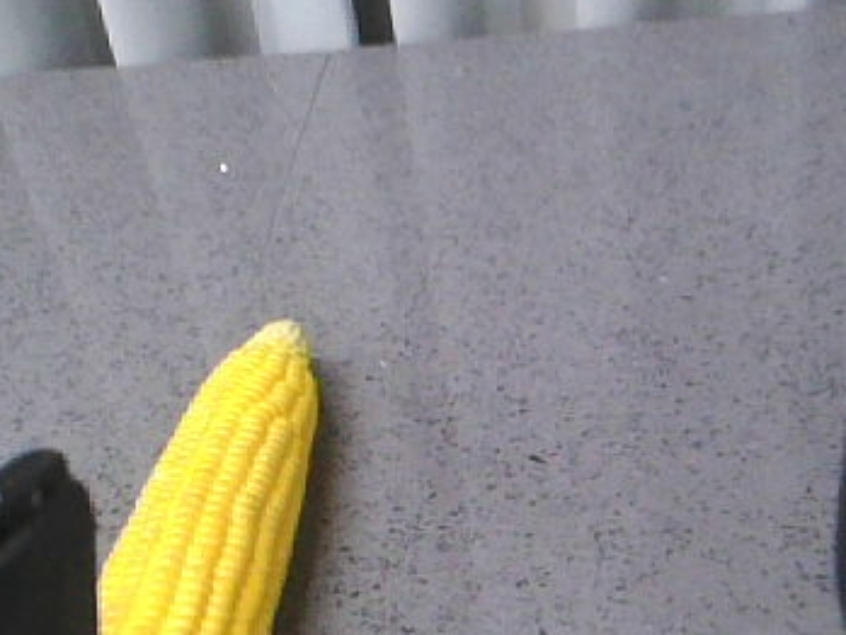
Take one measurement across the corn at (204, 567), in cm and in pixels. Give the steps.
Actual size ≈ 4.8 cm
Endpoints: (116, 545), (280, 587)
Size in the image = √((280 − 116)² + (587 − 545)²) = 169 px
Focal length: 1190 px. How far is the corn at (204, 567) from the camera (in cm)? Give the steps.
Distance = focal length × actual size / size in the image = 1190 × 4.8 / 169 = 33.8 cm
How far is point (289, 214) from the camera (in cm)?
56.8
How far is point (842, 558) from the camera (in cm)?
12.1
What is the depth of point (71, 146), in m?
0.655
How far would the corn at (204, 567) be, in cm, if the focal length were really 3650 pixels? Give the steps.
Distance = focal length × actual size / size in the image = 3650 × 4.8 / 169 = 103.7 cm
